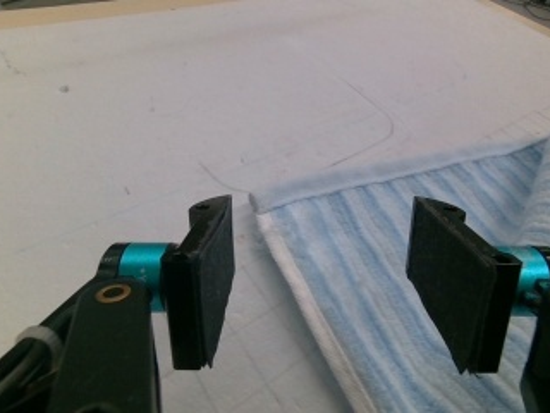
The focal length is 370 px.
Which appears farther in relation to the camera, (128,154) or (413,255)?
(128,154)

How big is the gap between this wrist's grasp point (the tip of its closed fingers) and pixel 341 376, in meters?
0.069

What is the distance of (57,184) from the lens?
0.187 metres

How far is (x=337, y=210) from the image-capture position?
20.0cm

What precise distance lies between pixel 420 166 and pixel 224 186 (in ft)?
0.413

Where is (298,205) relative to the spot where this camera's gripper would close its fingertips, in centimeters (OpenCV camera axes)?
(-0.1, -0.7, 8.7)

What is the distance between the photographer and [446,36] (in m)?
0.387

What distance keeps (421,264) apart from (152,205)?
136 mm

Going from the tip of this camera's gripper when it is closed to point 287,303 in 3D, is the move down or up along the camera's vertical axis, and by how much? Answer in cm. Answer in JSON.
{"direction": "down", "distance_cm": 3.6}

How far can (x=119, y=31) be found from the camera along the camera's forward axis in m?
0.296

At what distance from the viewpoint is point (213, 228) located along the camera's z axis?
0.084 m

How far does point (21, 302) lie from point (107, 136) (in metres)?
0.103

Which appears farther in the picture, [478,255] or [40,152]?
[40,152]

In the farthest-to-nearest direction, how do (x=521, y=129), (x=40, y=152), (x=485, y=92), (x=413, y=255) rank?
(x=485, y=92)
(x=521, y=129)
(x=40, y=152)
(x=413, y=255)

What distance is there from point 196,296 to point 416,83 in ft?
0.975

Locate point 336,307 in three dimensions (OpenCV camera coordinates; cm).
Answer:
(2.7, 4.4, 16.3)

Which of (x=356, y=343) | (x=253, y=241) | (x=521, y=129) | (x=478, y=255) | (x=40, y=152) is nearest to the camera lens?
(x=478, y=255)

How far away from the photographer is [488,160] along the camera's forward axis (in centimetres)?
25.0

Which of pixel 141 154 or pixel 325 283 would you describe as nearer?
pixel 325 283

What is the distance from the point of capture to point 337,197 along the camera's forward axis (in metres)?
0.207

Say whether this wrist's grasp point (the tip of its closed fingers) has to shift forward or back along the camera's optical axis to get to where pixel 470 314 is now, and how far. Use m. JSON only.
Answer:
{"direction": "back", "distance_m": 0.039}

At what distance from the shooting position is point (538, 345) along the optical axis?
6.6 cm

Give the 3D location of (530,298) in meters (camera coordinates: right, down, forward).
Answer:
(0.050, 0.018, 0.072)

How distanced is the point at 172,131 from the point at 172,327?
0.172 meters

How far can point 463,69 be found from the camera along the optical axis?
0.340m

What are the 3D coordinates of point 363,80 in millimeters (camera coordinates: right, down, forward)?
(72, -102, 299)

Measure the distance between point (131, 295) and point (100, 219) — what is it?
124mm
